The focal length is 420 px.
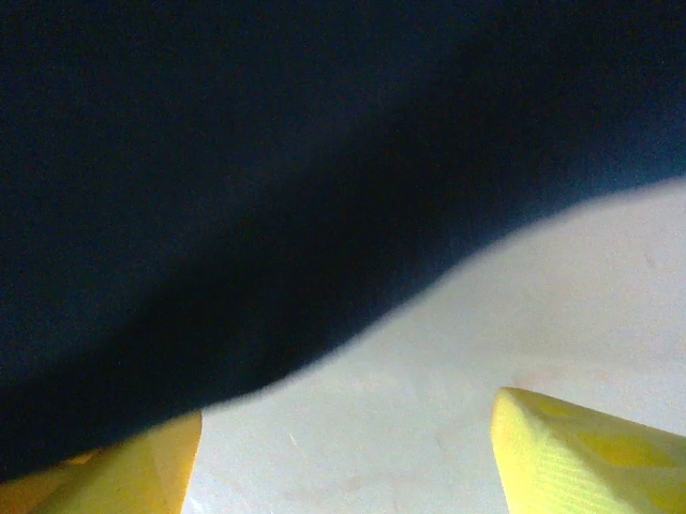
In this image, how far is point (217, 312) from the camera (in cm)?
11.3

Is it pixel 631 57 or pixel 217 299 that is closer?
pixel 631 57

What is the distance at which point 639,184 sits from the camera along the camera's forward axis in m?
0.09

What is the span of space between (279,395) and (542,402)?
0.07 meters

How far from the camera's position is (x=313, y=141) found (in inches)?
4.08

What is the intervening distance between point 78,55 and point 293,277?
79 millimetres

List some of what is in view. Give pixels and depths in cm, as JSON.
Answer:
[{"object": "navy cloth", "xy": [268, 161], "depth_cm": 10.6}]

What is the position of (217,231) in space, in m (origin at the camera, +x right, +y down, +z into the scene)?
(-0.033, -0.007, 0.111)

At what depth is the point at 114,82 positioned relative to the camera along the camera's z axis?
0.11 meters

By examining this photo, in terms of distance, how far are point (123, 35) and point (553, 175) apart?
4.30 inches

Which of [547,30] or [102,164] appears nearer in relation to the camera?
[547,30]

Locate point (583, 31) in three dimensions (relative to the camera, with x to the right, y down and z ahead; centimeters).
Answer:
(5.2, -4.8, 8.9)

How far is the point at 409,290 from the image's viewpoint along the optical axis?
0.353 feet

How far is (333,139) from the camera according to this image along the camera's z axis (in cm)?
10.3

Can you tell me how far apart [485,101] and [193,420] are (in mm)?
97

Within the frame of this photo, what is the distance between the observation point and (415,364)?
11.4cm

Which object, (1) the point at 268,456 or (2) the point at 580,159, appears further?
(1) the point at 268,456

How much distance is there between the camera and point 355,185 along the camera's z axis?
10.4cm
